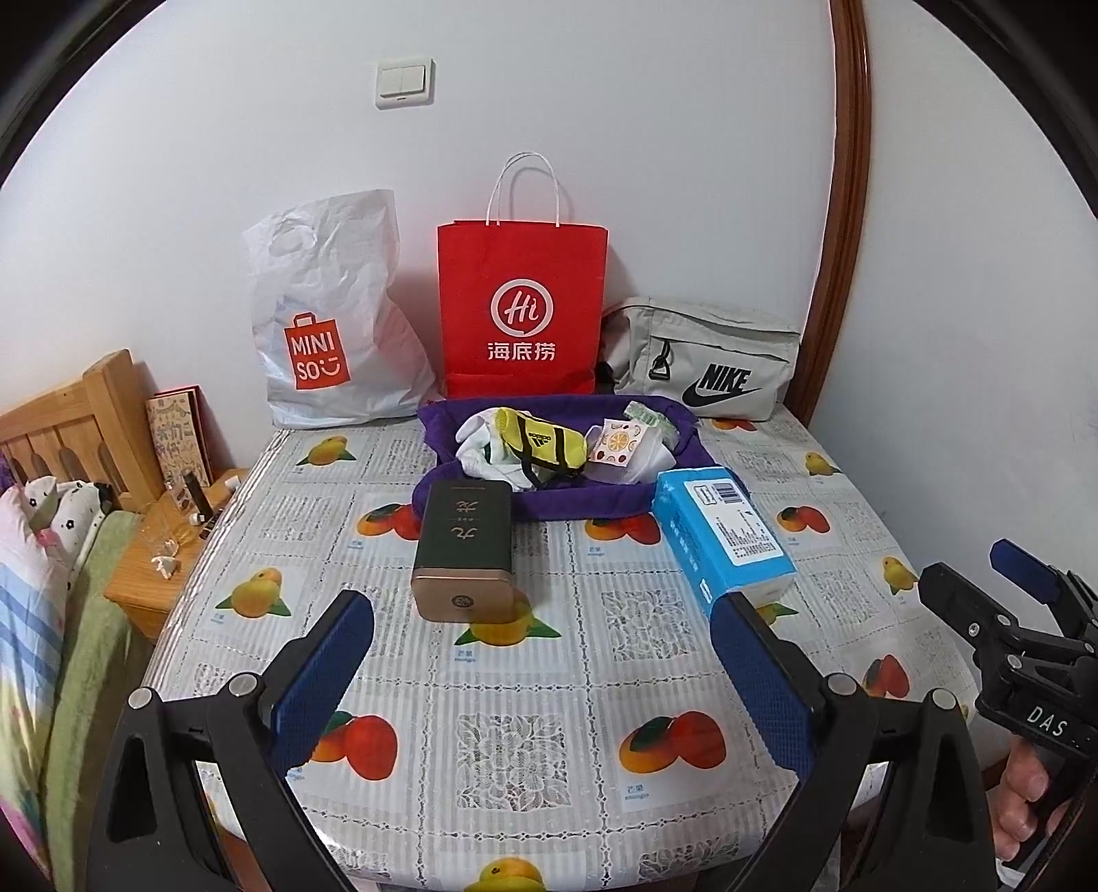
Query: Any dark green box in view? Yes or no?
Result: yes
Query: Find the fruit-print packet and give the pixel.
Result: [617, 442]
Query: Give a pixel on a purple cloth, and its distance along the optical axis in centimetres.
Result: [569, 497], 43.5cm
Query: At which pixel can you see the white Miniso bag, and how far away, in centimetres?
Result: [329, 322], 44.5cm
